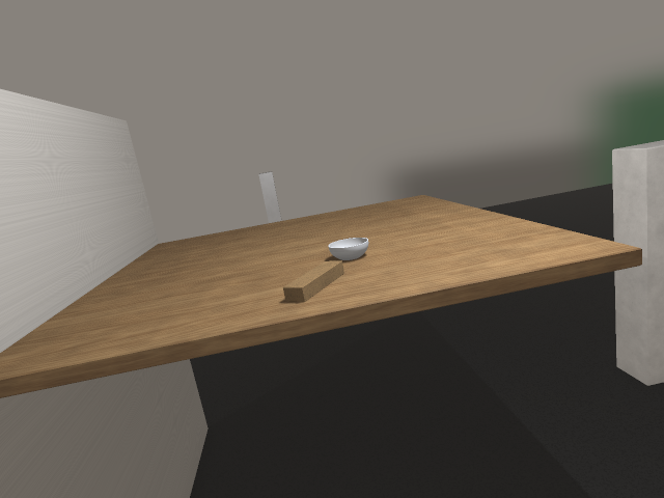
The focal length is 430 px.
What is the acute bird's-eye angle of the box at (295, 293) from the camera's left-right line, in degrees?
62
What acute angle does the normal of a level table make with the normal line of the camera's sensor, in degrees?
77
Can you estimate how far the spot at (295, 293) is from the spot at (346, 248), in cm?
22
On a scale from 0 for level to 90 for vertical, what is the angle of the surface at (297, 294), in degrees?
89
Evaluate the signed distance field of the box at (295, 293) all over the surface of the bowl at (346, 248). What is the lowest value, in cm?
7
